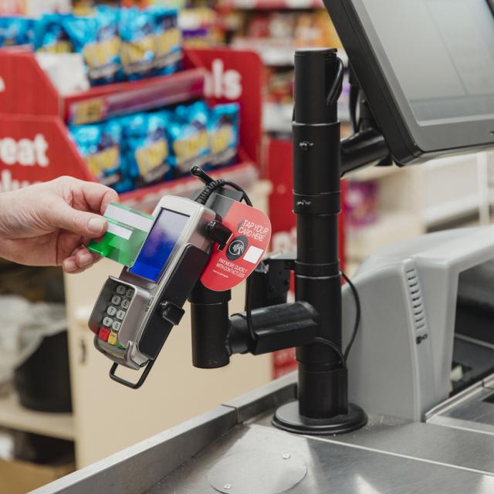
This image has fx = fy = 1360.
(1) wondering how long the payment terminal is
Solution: About 0.6 feet.
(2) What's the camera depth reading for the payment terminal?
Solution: Maybe 4.2 feet.
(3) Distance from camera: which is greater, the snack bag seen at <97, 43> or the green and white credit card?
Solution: The snack bag is more distant.
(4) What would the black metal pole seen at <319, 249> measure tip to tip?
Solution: 1.3 feet, roughly.
